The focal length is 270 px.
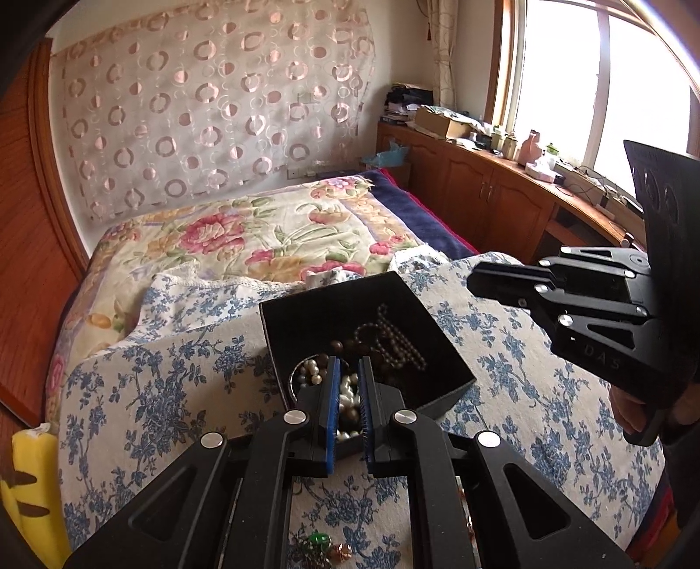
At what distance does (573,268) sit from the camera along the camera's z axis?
125 mm

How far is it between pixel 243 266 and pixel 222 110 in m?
1.359

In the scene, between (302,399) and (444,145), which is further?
(444,145)

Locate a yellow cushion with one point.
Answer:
(31,482)

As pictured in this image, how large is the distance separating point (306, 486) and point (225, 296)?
1.906 ft

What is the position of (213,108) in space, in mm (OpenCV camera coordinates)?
(-890, -1241, 1268)

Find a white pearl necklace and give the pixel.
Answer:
(348,394)

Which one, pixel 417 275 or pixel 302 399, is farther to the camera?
pixel 417 275

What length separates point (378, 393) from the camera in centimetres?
9.4

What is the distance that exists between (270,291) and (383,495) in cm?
59.9

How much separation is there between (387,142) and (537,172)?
1.222 meters

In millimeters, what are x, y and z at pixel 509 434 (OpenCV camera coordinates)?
(144, 123, 188)

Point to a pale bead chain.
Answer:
(394, 342)

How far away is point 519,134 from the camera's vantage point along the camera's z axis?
130.0cm

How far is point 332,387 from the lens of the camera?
0.098 meters

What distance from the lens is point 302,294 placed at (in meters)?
0.221

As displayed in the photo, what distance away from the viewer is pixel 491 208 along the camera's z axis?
1271 mm

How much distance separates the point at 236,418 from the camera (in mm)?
194

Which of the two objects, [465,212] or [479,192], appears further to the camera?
[465,212]

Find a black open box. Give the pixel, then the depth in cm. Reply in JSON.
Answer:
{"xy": [333, 290], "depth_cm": 23.1}

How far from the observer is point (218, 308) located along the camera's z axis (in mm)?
593
